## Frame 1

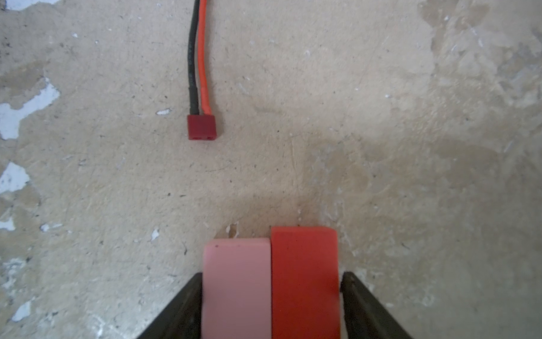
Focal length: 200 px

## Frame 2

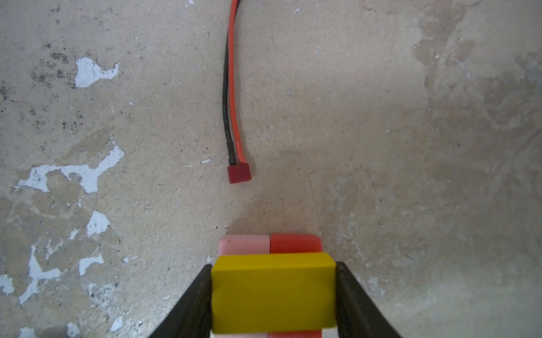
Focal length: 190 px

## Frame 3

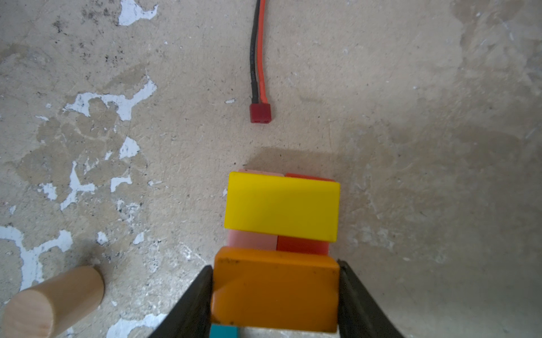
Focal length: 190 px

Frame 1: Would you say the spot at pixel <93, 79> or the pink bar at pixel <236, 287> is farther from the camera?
The spot at pixel <93, 79>

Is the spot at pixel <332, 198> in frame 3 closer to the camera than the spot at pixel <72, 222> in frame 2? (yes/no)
Yes

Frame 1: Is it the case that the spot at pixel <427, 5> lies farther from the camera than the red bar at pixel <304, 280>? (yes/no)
Yes

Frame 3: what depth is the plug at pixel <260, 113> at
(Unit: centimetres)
12.4 cm

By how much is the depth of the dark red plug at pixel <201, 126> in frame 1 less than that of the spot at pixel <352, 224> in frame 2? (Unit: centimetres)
2.5 cm

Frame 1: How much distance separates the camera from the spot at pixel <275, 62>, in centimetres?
11.7 cm

